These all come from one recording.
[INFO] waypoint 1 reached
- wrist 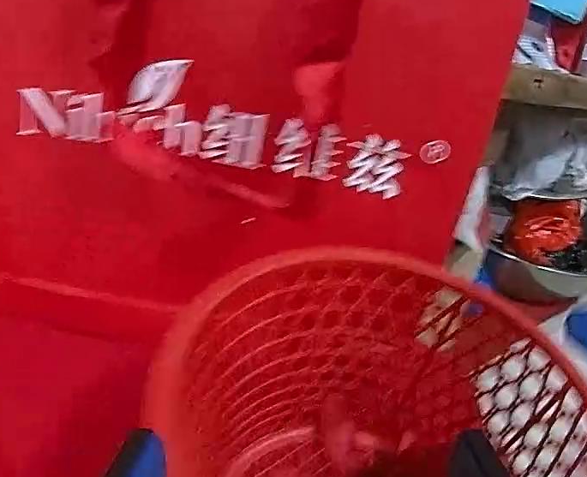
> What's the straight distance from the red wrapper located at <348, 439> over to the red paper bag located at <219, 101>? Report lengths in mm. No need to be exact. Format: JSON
{"result_mm": 236}
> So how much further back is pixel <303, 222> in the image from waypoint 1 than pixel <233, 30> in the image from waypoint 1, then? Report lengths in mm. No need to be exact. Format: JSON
{"result_mm": 56}
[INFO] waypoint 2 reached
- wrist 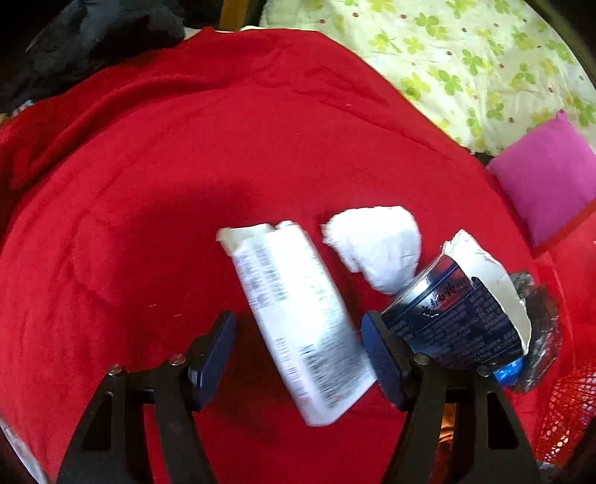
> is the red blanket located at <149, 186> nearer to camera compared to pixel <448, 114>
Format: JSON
{"result": true}
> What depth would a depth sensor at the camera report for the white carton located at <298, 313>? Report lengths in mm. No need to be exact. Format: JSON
{"result_mm": 105}
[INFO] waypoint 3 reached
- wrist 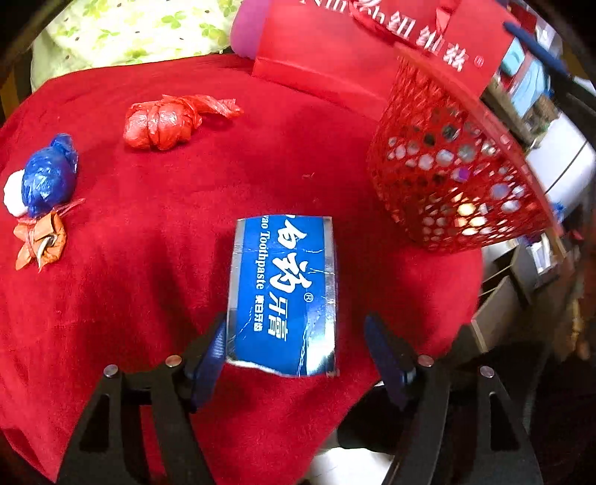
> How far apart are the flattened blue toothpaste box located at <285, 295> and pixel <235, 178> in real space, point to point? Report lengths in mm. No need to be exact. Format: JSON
{"result_mm": 119}
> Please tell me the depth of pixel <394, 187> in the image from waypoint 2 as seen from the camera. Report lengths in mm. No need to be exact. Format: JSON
{"result_mm": 215}
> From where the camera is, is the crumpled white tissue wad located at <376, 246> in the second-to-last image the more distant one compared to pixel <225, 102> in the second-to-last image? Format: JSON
{"result": false}
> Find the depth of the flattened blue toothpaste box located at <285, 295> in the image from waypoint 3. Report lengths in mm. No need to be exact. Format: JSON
{"result_mm": 111}
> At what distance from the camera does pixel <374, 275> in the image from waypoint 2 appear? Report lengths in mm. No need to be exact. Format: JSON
{"result_mm": 133}
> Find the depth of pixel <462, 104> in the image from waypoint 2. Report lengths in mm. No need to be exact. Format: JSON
{"result_mm": 472}
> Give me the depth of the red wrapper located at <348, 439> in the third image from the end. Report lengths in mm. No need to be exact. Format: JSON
{"result_mm": 339}
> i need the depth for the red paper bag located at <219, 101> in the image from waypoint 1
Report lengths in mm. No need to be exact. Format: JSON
{"result_mm": 308}
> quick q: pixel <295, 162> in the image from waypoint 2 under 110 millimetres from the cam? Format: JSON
{"result": false}
